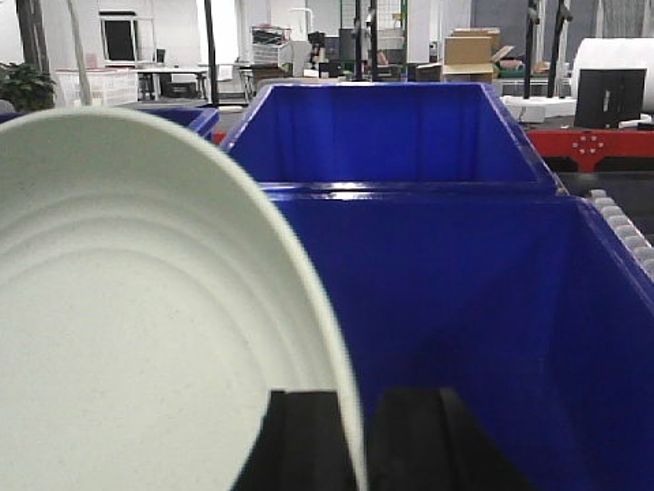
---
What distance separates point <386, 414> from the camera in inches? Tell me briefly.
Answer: The camera is separated from point <386, 414> by 4.1 in.
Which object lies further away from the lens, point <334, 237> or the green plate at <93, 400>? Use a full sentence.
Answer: Given point <334, 237> and the green plate at <93, 400>, the farther one from the lens is point <334, 237>.
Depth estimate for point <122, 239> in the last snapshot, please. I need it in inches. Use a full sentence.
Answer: In camera coordinates, point <122, 239> in the last snapshot has a depth of 7.4 in.
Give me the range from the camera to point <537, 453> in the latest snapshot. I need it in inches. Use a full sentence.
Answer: Along the camera's viewing axis, point <537, 453> in the latest snapshot is 21.2 in out.
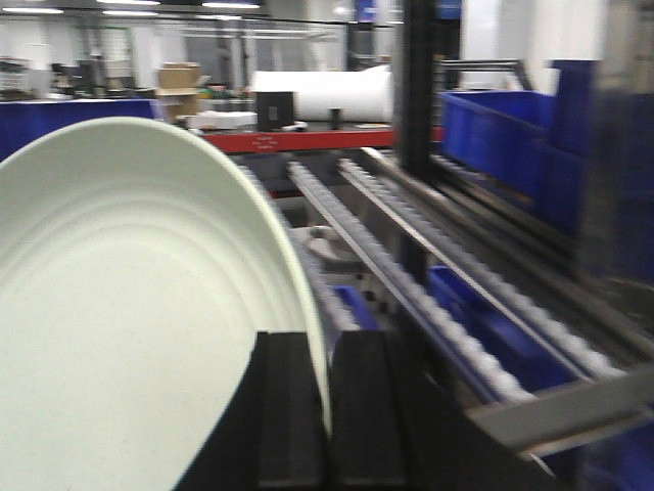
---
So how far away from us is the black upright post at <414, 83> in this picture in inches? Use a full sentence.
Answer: The black upright post at <414, 83> has a depth from the camera of 46.7 in.
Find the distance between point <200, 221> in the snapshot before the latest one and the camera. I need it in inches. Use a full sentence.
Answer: From where the picture was taken, point <200, 221> in the snapshot before the latest one is about 6.8 in away.
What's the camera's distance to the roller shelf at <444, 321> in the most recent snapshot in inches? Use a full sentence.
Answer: The z-distance from the camera to the roller shelf at <444, 321> in the most recent snapshot is 32.1 in.
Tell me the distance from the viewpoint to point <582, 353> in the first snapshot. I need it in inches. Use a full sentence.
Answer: The depth at point <582, 353> in the first snapshot is 21.7 in.
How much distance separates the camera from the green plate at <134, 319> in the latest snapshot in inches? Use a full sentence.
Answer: Along the camera's viewing axis, the green plate at <134, 319> in the latest snapshot is 6.9 in out.
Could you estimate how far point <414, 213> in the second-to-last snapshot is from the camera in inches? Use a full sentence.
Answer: Looking through the camera, point <414, 213> in the second-to-last snapshot is about 24.1 in away.
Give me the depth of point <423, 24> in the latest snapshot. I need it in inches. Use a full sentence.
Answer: Relative to the camera, point <423, 24> in the latest snapshot sits at a depth of 44.2 in.
